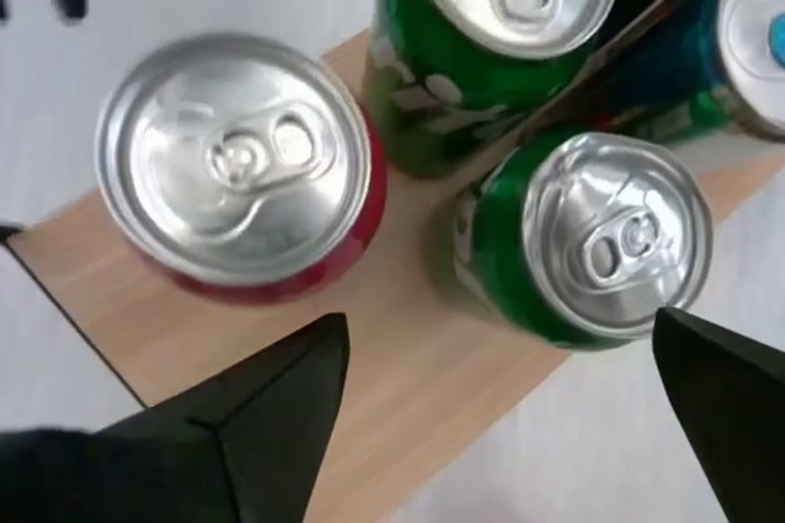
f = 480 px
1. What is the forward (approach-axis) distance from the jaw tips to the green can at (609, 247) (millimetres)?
about 14mm
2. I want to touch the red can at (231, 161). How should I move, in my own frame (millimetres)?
left 56mm, up 41mm, forward 0mm
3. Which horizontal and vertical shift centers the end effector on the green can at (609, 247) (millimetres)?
right 27mm, up 18mm
